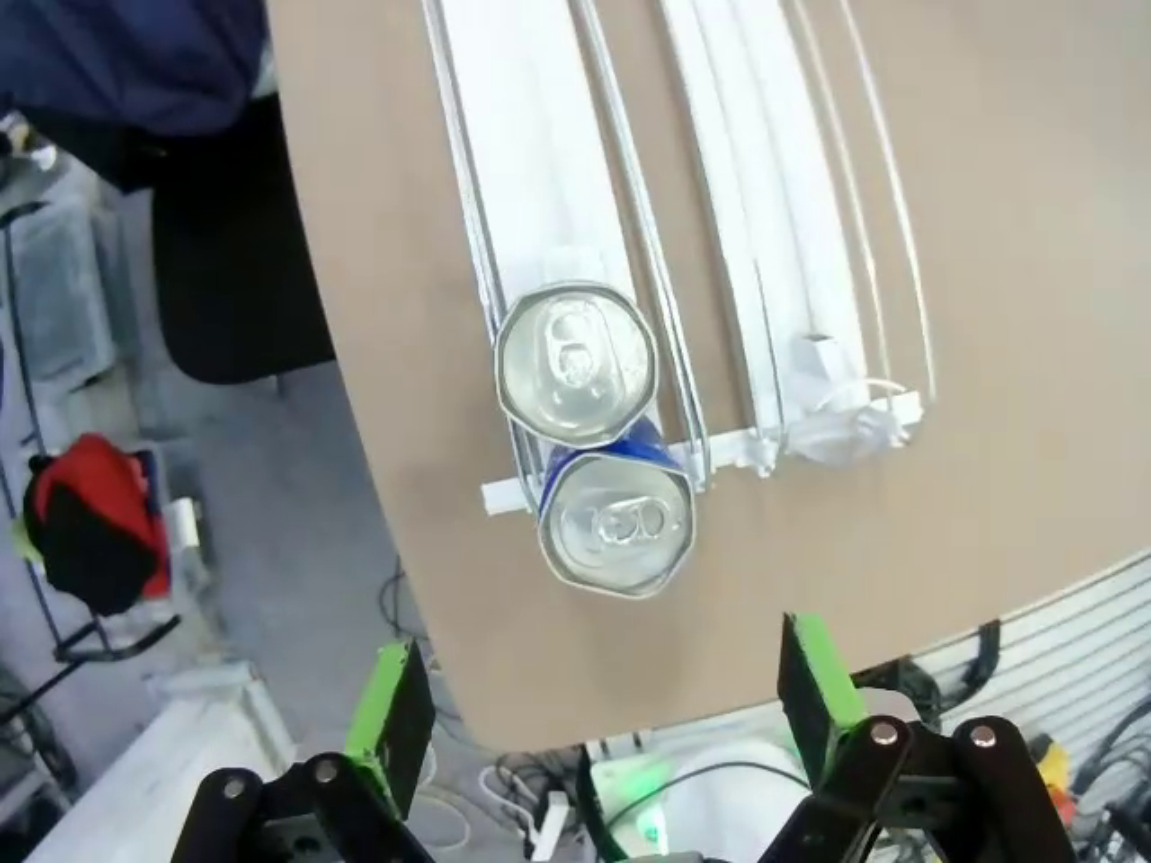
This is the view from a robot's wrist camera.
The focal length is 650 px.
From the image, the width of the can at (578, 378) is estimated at 4.9 cm.
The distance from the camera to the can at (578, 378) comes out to 19.6 cm.
